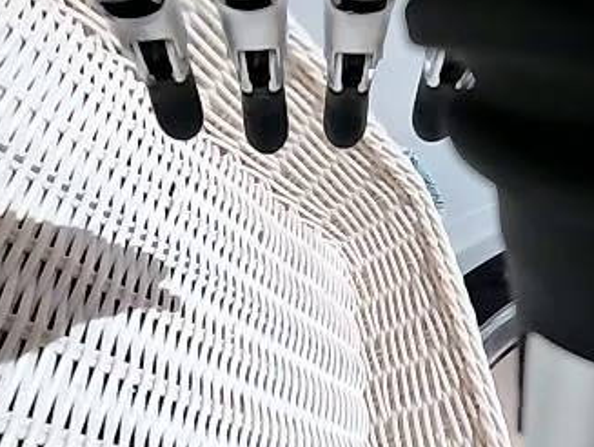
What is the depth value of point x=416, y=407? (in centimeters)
Looks like 27.9 cm.
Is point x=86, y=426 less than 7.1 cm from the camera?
No.
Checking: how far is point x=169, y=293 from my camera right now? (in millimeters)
I'd estimate 214 mm.
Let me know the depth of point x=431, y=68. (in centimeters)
15.5 cm.
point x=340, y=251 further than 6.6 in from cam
Yes.
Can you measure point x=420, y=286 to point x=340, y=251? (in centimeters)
~5.2 cm
